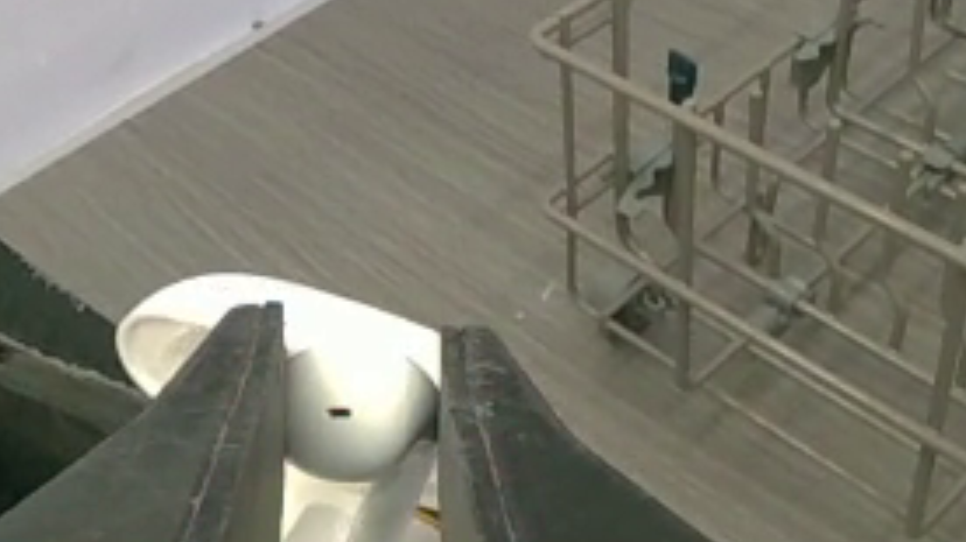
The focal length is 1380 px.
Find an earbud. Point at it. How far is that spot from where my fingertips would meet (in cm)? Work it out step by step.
Where the fingertips would meet: pixel (357, 367), depth ≈ 14.9 cm
Earbud: pixel (358, 403), depth ≈ 15.1 cm
Forward = object depth − fingertip depth = 15.1 − 14.9 = 0.2 cm
Right of the fingertips ≈ 0.0 cm
Down from the fingertips ≈ 0.4 cm
Straight-line distance = √(forward² + right² + down²) = √(0.2² + 0.0² + 0.4²) = 0.4 cm
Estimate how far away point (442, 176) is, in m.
0.628
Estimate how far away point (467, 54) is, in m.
0.696
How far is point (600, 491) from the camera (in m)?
0.096
